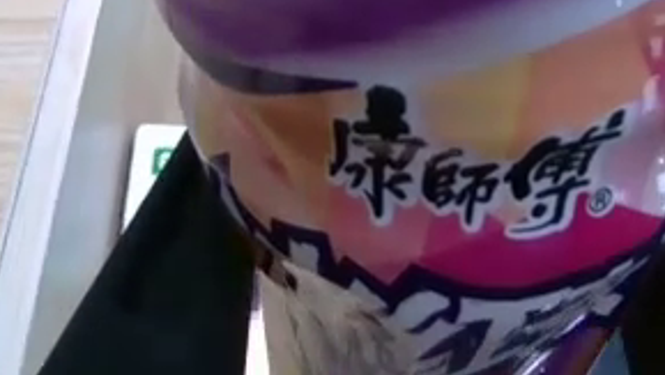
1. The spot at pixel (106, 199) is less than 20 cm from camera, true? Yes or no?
no
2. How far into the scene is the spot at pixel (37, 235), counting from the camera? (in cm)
roughly 30.4 cm
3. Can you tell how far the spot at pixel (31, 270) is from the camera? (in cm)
roughly 29.7 cm
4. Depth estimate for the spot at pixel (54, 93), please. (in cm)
roughly 32.9 cm
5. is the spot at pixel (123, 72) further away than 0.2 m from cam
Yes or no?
yes
